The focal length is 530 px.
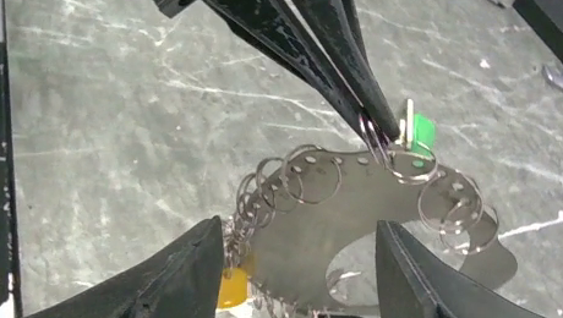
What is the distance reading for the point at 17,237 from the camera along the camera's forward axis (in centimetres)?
35.6

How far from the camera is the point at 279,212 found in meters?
0.208

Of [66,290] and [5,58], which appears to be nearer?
[66,290]

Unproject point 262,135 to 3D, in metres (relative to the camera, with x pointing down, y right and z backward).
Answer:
(-0.019, -0.015, -0.434)

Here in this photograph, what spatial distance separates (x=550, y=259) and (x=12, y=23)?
1.587 feet

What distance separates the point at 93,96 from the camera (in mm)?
430

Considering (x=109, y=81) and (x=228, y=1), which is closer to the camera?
(x=228, y=1)

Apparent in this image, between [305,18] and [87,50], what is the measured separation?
1.144 ft

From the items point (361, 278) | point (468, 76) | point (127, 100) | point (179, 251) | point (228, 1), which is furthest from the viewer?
point (468, 76)

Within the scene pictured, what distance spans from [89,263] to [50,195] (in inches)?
2.36

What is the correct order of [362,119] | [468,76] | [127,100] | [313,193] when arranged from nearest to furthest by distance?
[362,119] → [313,193] → [127,100] → [468,76]

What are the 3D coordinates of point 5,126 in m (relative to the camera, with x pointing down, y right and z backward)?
(-0.023, -0.200, -0.400)

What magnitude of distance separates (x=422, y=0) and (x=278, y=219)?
440 mm

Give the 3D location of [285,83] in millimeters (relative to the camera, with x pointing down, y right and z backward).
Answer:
(-66, 5, -470)

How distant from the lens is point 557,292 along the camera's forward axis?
15.51 inches

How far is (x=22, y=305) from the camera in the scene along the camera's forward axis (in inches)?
13.11

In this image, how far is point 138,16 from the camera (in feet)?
1.603

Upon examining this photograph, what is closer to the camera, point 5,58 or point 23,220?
point 23,220

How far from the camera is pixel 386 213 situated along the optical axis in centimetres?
20.0

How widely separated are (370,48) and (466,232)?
341mm

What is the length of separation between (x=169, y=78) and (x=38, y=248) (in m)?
0.172

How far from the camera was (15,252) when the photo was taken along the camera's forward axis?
35.3 cm

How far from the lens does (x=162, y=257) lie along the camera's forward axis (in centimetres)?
11.6
